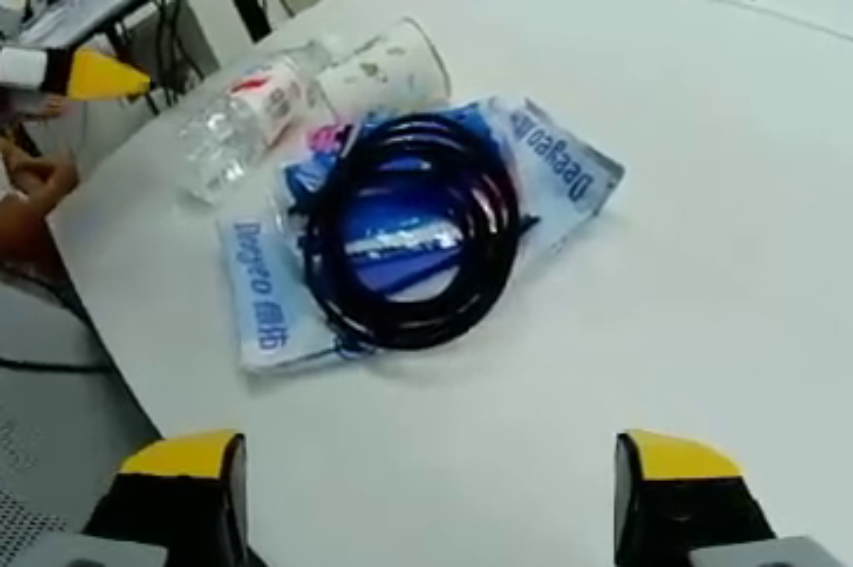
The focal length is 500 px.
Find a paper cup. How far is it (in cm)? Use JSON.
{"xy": [397, 73], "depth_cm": 32.1}
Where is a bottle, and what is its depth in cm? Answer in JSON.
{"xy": [230, 137], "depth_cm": 34.8}
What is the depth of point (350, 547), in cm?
16.6
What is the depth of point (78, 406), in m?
0.234
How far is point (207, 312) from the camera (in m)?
0.276
